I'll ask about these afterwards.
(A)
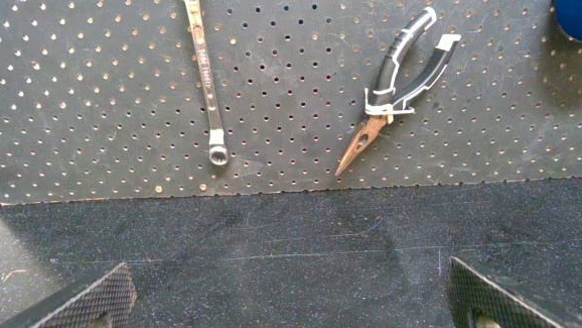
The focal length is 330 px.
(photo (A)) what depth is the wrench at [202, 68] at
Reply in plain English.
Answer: Its depth is about 0.300 m.
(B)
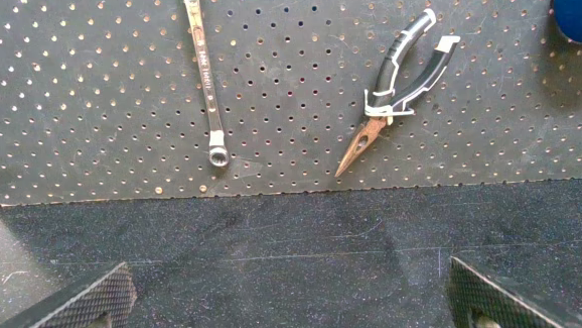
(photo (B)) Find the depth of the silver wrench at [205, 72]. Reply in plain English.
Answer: 0.303 m.
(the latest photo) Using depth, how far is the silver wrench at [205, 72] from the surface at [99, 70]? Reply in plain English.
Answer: Just about 0.109 m.
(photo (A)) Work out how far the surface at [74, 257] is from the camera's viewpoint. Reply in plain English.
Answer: That's 0.305 m.
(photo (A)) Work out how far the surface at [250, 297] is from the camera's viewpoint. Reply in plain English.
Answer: Depth: 0.263 m.
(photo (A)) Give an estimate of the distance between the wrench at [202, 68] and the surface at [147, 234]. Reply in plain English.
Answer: The distance is about 0.175 m.
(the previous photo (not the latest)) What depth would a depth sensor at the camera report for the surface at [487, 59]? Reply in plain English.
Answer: Somewhere near 0.322 m.
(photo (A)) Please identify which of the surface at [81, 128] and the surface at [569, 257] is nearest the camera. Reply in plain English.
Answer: The closer one is the surface at [569, 257].
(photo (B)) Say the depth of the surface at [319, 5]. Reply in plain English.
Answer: Somewhere near 0.295 m.
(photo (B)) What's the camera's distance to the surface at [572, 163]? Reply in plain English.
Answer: The camera is 0.376 m from the surface at [572, 163].
